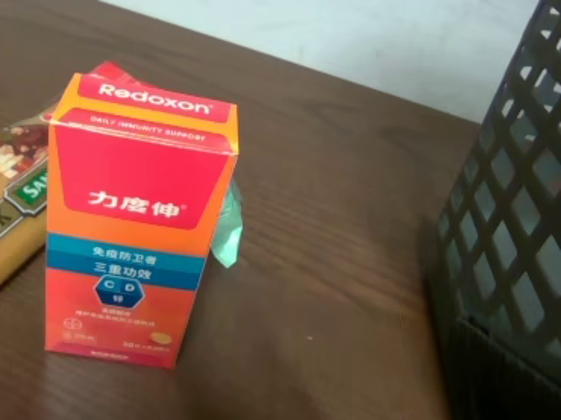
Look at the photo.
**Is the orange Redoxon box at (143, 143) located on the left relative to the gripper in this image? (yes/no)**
yes

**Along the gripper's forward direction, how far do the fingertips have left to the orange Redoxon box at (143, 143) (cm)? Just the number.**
9.0

